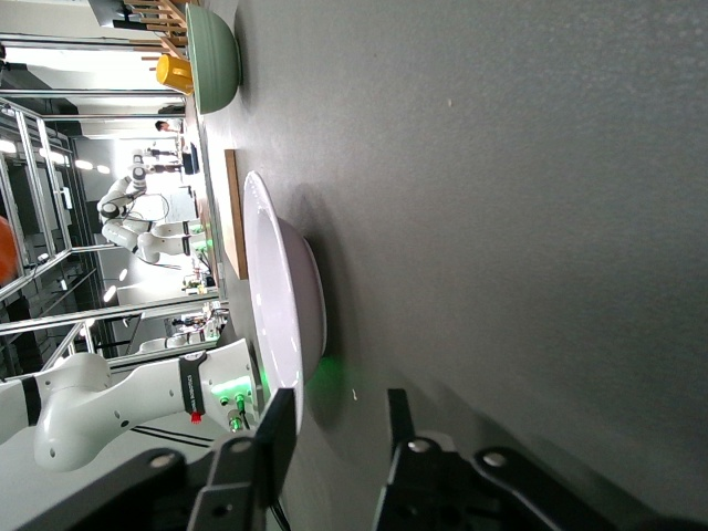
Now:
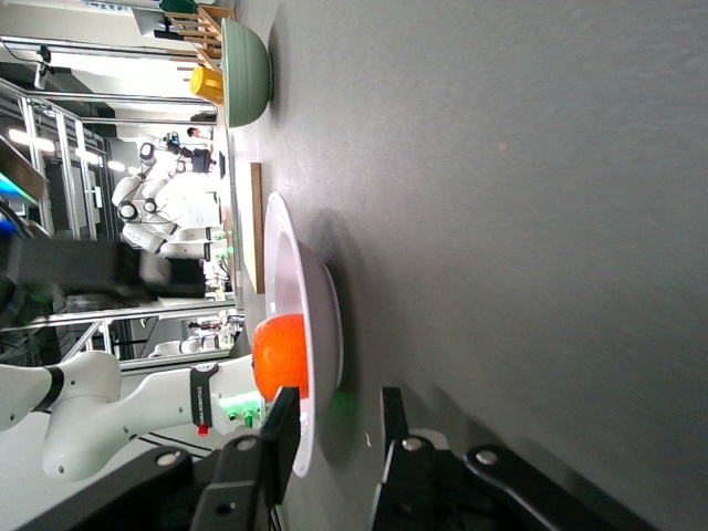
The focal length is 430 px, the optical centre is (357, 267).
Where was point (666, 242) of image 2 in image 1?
[577, 166]
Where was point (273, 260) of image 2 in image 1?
[254, 239]
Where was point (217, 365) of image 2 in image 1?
[205, 353]
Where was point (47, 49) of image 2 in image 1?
[1, 44]
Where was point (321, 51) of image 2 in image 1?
[286, 31]
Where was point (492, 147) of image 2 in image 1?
[443, 104]
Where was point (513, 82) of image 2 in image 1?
[456, 44]
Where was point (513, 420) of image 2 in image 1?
[474, 343]
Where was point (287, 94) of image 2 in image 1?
[256, 77]
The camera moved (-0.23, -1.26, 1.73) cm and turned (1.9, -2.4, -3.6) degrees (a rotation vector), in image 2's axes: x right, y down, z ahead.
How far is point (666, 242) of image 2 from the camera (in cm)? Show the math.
Match in image 1: (577, 166)
Lens distortion: small
Corrected for the turn = (577, 166) rotated by (-1.9, 2.4, 3.6) degrees = (604, 194)
Shift in x = 604 - 666 = -62 px
Pixels from centre = 604 - 357 = 247 px
Depth = (focal length * move right - pixels from centre * move ahead) / shift = (430 * (-0.23) - 247 * 1.73) / (-62) = (-98.9 - 427.31) / (-62) = -526.21 / (-62) = 8.5 cm
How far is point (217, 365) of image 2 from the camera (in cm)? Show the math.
Match in image 1: (205, 353)
Lens distortion: small
Corrected for the turn = (205, 353) rotated by (-1.9, 2.4, 3.6) degrees = (219, 357)
Shift in y = 357 - 365 = -8 px, too small to triangulate
Depth: about 89.5 cm
